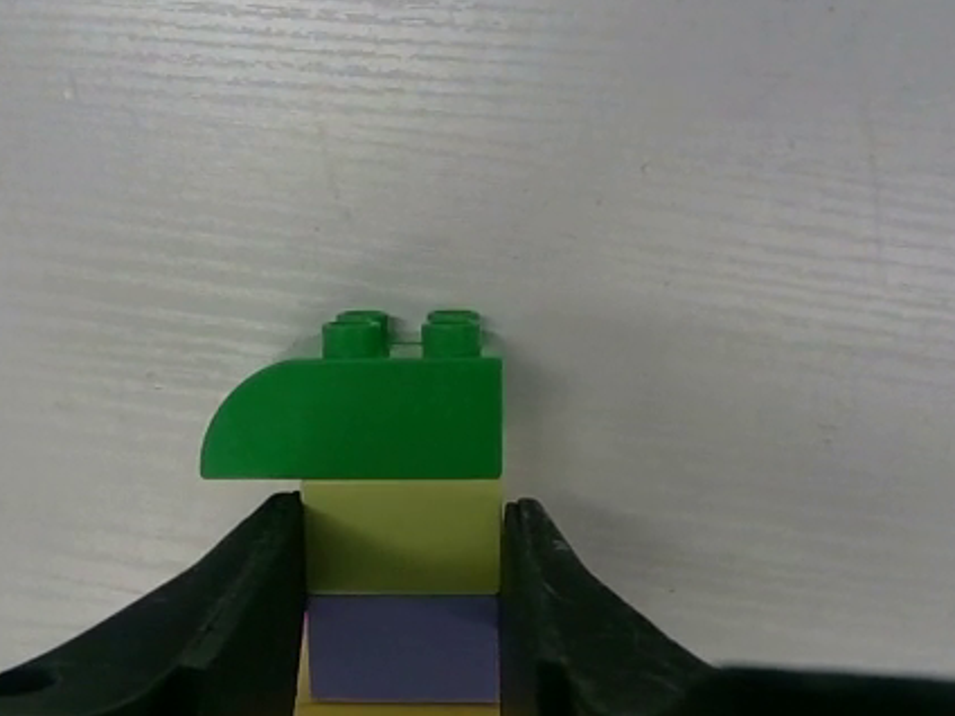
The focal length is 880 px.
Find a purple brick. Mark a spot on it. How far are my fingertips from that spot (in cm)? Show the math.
Where the fingertips would meet: at (393, 519), depth ≈ 14.9 cm
Purple brick: at (426, 651), depth ≈ 14.7 cm
Forward = object depth − fingertip depth = 14.7 − 14.9 = -0.2 cm
Right of the fingertips ≈ 0.6 cm
Down from the fingertips ≈ 2.2 cm
Total distance = √(forward² + right² + down²) = √((-0.2)² + 0.6² + 2.2²) = 2.3 cm
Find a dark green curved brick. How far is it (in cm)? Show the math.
Location: (381, 406)
Opposite edges: (230, 395), (501, 395)
Size in the image = 501 − 230 = 271 px
True size ≈ 4.4 cm
Depth = focal length × true size ÷ size in the image = 880 × 4.4 ÷ 271 = 14.3 cm
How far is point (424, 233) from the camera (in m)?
0.16
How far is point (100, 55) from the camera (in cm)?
15.5
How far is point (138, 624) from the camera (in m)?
0.09
